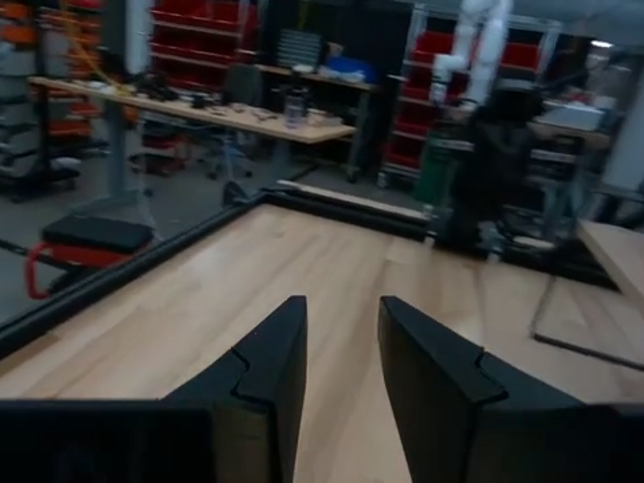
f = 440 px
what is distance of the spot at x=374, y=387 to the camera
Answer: roughly 0.39 m
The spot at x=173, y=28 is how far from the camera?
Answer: roughly 4.42 m
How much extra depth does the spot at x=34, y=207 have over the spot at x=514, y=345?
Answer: roughly 2.36 m
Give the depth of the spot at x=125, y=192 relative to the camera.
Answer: roughly 3.23 m
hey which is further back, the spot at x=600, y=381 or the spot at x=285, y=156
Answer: the spot at x=285, y=156
